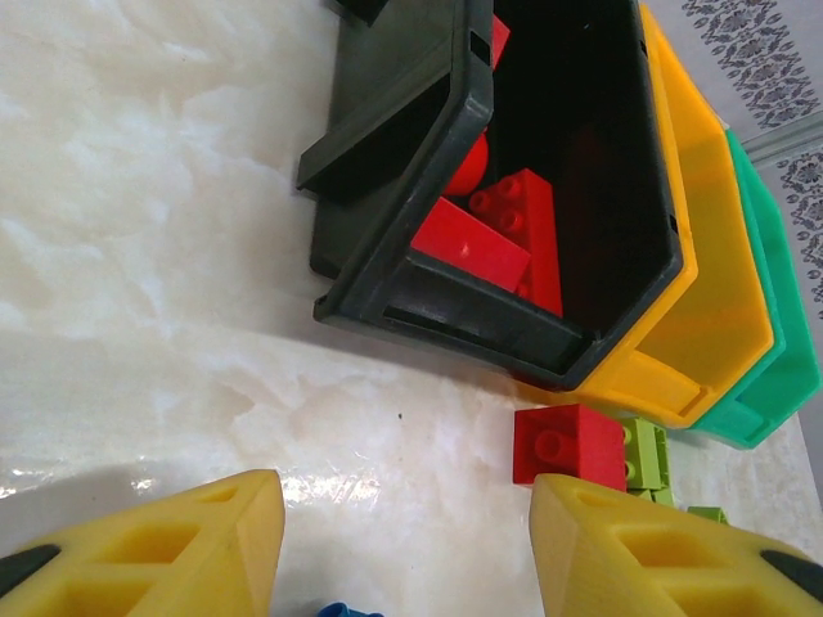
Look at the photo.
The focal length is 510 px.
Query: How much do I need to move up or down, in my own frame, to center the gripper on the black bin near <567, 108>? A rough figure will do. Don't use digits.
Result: Up: five centimetres.
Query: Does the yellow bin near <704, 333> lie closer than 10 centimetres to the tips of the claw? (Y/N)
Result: N.
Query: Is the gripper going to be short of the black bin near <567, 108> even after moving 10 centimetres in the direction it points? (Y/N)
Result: Y.
